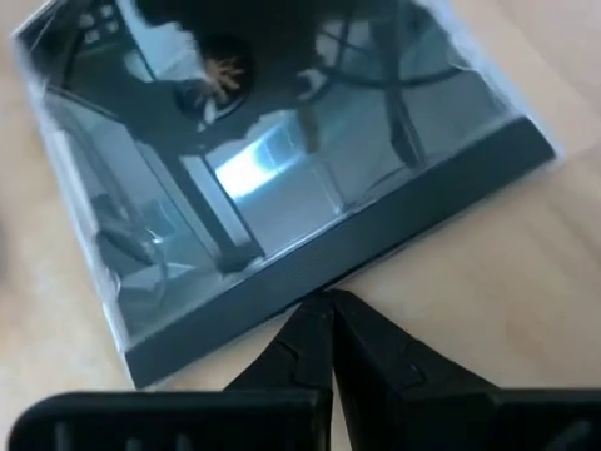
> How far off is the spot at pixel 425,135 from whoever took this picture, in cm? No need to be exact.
9
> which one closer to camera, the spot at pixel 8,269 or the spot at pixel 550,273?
spot at pixel 550,273
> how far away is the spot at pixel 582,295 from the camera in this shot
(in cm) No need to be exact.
8
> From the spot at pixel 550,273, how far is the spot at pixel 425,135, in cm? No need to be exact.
4
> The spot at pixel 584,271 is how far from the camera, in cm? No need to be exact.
8
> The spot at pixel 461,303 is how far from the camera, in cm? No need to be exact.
8
